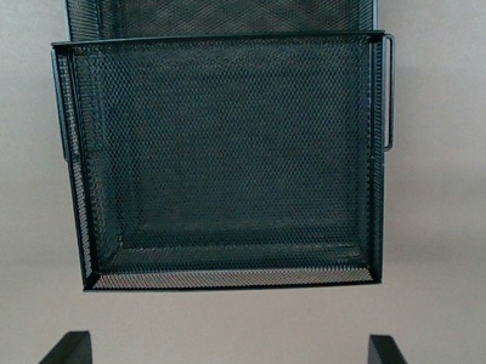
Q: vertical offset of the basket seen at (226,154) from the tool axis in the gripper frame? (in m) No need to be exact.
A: 0.04 up
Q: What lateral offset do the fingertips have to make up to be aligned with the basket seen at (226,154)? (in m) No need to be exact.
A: 0.03 left
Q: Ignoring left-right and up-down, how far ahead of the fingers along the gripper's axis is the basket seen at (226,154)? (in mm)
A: 353
